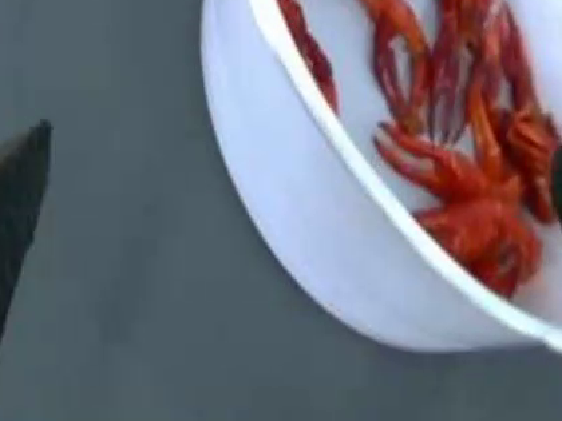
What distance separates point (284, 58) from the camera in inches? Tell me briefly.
7.4 in, roughly.

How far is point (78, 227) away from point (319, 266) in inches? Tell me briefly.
Best guess: 3.5 in.

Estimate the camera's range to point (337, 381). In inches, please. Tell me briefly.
Point (337, 381) sits about 10.5 in away.

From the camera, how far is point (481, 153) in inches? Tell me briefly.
Roughly 12.5 in from the viewpoint.

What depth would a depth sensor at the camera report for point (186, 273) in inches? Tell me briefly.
The depth is 9.9 in.

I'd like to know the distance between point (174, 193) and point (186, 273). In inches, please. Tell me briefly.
They're about 1.0 in apart.

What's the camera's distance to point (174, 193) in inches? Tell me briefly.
It's roughly 10.1 in from the lens.

